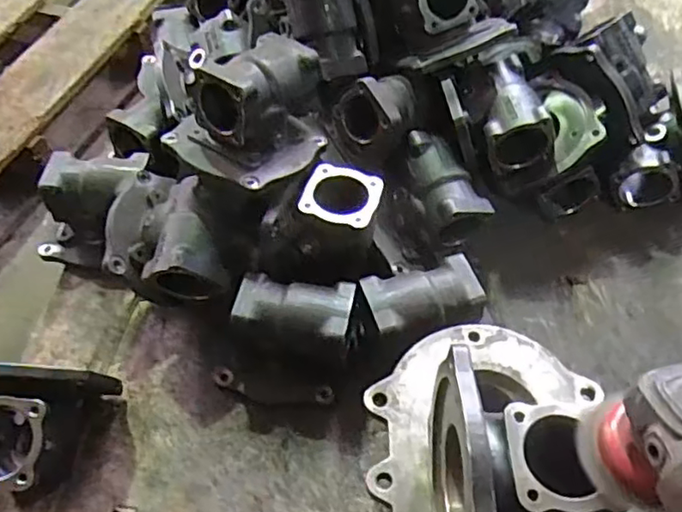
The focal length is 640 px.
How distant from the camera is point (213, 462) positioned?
674 mm

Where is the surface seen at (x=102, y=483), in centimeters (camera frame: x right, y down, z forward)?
(-24.7, 23.6, 66.2)

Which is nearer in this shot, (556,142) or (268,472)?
(268,472)

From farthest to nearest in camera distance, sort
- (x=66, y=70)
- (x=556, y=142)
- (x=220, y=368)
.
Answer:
(x=66, y=70), (x=556, y=142), (x=220, y=368)

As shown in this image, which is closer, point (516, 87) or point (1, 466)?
point (1, 466)

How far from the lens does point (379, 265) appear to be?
80.0 cm

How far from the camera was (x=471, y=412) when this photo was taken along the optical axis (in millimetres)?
378

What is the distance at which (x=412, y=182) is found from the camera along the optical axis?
0.766m

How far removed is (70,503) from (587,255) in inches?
26.98

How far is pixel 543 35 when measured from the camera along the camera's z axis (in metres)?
0.905

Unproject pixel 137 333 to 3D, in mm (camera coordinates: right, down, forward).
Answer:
(-246, 94, 772)

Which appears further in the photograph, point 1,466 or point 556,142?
point 556,142

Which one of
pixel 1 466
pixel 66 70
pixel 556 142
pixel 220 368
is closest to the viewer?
pixel 1 466

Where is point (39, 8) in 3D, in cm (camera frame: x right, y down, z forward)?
(-61.4, -50.5, 130.1)

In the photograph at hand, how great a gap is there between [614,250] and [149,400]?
617mm

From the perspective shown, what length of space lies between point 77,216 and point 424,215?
1.487ft

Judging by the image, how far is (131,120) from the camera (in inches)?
32.49

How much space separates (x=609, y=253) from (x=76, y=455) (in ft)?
2.263

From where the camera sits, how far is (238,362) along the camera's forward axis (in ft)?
2.377

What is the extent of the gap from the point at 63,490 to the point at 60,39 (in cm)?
88.2

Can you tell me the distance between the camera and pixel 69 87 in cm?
113.4

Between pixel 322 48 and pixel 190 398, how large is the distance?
44.6 centimetres

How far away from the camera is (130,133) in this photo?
0.836 metres
